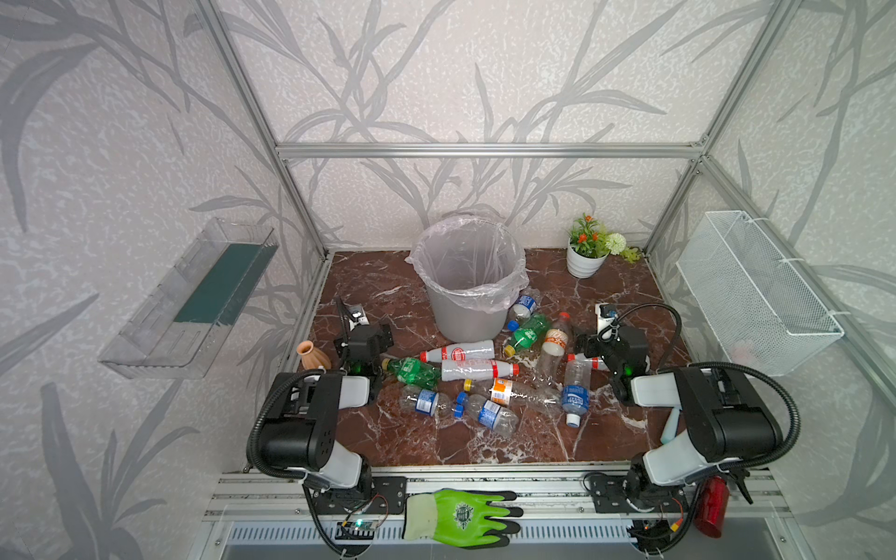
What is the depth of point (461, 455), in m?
0.807
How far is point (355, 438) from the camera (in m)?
0.838
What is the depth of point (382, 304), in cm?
108.6
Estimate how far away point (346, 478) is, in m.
0.605
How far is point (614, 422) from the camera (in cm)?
85.7
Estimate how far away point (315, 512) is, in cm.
70.4
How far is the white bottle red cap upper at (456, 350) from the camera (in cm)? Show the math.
True size ≈ 20.6 cm
Opposite edges: (419, 353), (494, 348)
Size in pixels = sqrt((494 - 419)^2 + (353 - 348)^2) = 75 px
Focal length ≈ 340 px
Depth = focal length * true size / size in pixels = 340 * 20.6 / 75 = 93.4 cm
